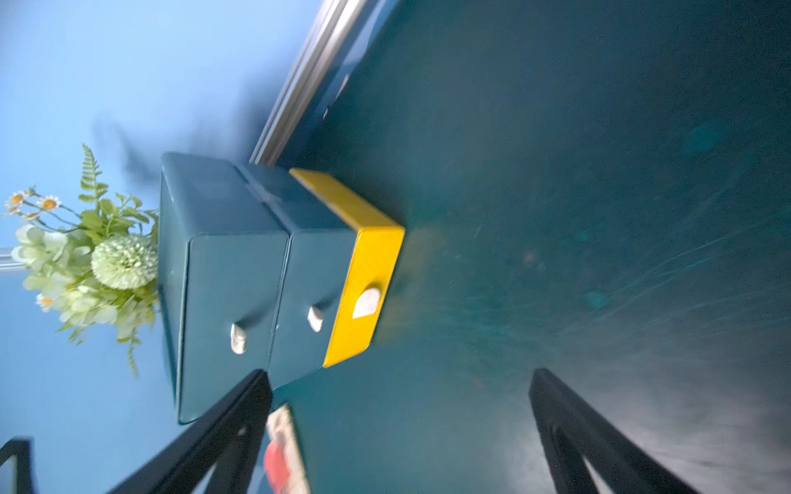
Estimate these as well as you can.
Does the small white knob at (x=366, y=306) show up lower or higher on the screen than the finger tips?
Higher.
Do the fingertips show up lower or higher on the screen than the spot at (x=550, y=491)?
Higher.
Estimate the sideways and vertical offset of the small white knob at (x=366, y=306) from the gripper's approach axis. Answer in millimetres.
Left: 41 mm and down: 139 mm.
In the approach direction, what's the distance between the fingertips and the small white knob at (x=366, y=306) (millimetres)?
Around 216 mm.
